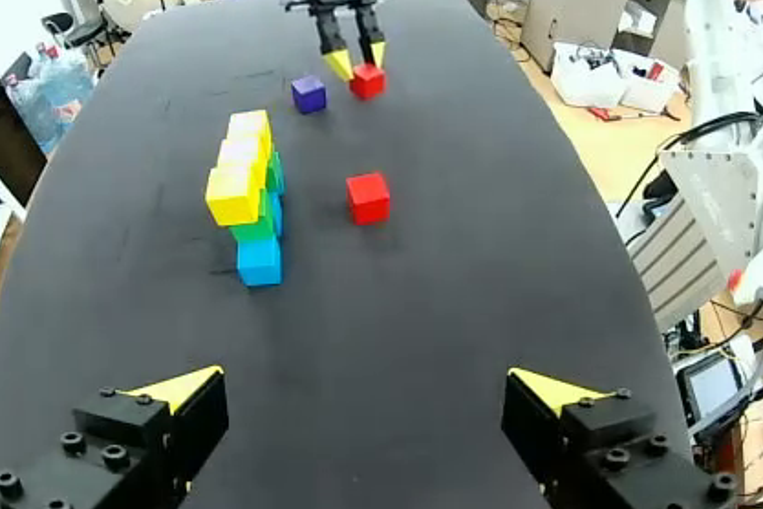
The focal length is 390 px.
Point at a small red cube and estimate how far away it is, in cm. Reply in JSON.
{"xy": [368, 83], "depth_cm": 42.6}
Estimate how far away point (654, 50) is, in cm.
164.8
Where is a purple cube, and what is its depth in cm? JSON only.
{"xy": [306, 88], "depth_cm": 41.3}
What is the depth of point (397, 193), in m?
0.365
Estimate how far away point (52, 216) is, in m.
0.352
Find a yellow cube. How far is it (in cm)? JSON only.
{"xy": [233, 193], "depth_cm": 25.1}
